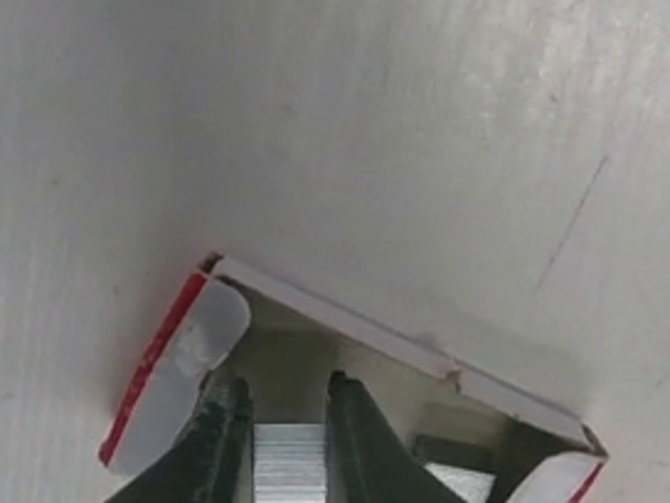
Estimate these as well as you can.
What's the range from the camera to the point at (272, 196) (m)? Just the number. 0.14
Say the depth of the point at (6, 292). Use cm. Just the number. 15
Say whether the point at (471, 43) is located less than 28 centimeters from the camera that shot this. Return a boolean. true
